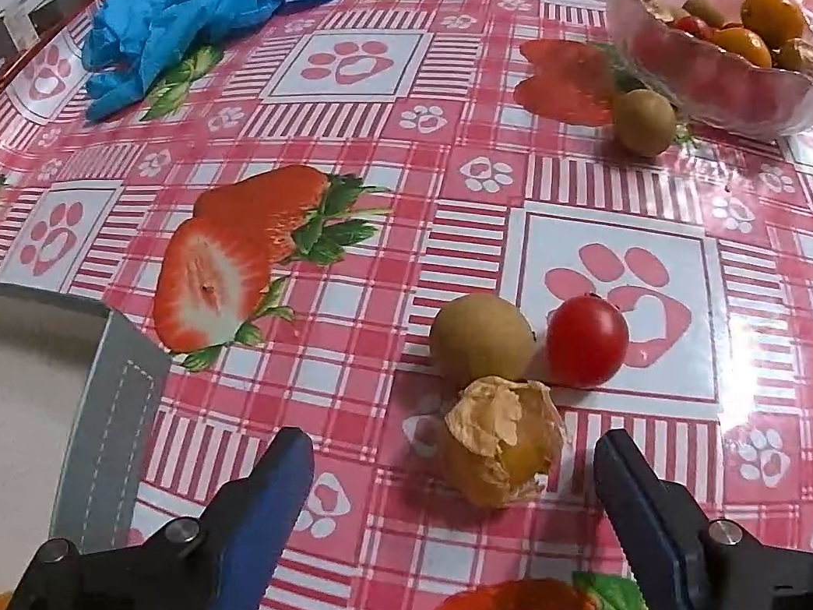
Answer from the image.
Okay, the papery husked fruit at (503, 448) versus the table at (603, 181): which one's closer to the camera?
the papery husked fruit
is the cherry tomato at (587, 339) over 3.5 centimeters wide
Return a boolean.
false
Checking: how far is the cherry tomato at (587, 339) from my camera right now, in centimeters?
approximately 12.0 centimeters
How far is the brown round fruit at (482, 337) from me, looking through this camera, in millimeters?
approximately 118 millimeters
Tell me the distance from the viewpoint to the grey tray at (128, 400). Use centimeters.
approximately 11.6 centimeters
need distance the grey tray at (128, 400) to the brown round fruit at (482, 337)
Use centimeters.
approximately 10.4 centimeters
